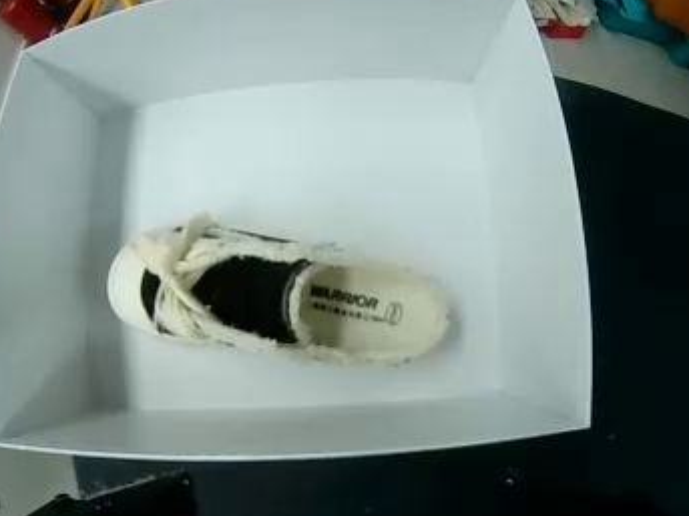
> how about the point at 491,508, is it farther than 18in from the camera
No
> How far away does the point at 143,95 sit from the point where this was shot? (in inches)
13.9in
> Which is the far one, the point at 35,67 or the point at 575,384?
The point at 35,67
